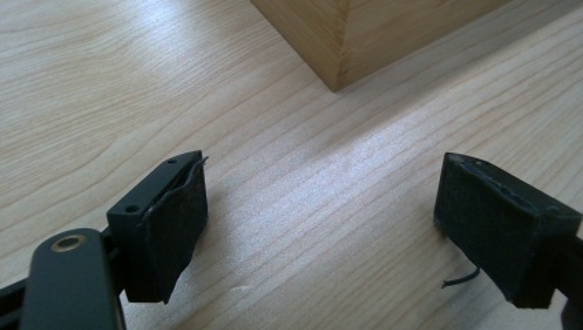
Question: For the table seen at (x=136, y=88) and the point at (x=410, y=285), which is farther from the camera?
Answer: table seen at (x=136, y=88)

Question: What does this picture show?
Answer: It shows a close view of a light wood-grain surface with two black gripper fingers at the bottom and the corner of a wooden object at the top.

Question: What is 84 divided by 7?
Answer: 84 divided by 7 is 12.

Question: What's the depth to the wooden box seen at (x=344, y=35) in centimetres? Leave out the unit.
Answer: 10.0

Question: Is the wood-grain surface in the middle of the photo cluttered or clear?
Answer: It is clear.

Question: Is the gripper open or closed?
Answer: The gripper is open.

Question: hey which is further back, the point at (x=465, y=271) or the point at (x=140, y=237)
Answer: point at (x=465, y=271)

